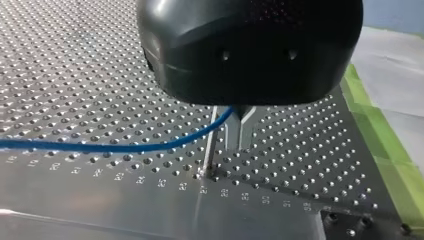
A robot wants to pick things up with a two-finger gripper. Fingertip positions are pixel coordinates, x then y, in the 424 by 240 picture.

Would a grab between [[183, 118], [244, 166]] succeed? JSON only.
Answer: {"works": true}

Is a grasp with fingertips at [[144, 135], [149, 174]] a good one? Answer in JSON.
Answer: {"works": true}

